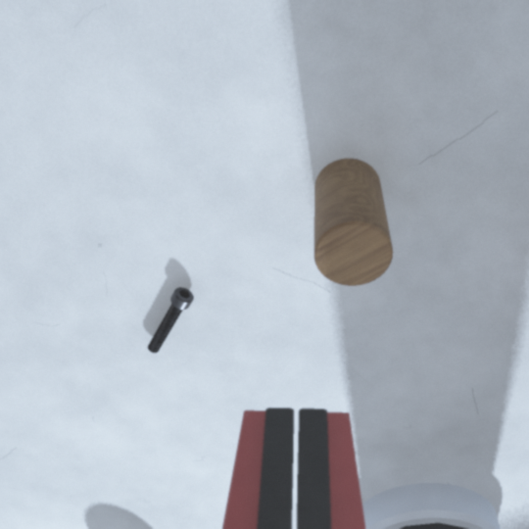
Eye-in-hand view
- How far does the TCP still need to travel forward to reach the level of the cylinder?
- 0.072 metres.
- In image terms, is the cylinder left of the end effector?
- No.
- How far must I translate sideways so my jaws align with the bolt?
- 0.058 metres to the left.
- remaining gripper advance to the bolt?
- 0.113 metres.
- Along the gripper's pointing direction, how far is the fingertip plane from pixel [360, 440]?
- 0.119 metres.
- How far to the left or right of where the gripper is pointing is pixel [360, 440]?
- 0.034 metres to the right.
